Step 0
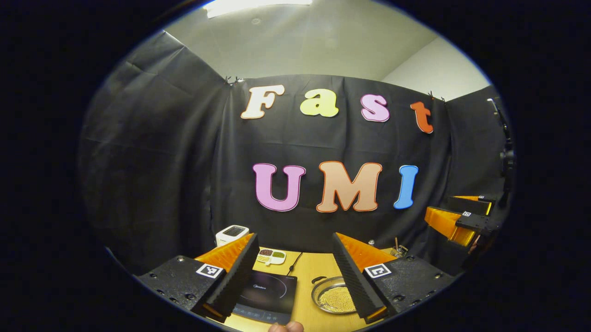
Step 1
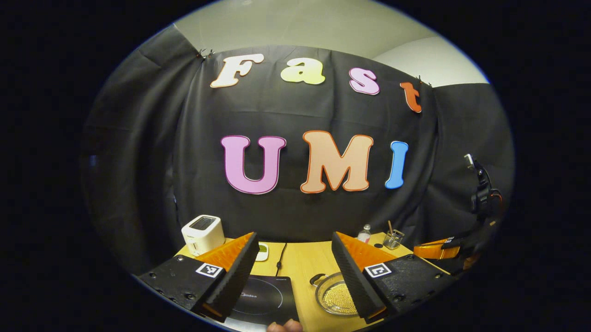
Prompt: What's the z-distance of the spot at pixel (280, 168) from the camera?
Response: 63.1cm.

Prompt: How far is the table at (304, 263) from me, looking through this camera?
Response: 51.5cm.

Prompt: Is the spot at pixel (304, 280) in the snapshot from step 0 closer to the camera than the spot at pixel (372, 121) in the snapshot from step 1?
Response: Yes.

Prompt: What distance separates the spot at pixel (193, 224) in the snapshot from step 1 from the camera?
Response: 48.0cm.

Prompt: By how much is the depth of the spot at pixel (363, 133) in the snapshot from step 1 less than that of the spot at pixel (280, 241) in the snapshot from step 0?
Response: 15.4cm.

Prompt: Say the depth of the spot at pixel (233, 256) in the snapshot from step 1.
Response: 9.2cm.

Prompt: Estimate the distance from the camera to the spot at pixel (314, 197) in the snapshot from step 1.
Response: 66.3cm.

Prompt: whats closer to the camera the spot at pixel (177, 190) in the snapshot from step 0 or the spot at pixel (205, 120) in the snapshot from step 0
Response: The spot at pixel (177, 190) in the snapshot from step 0.

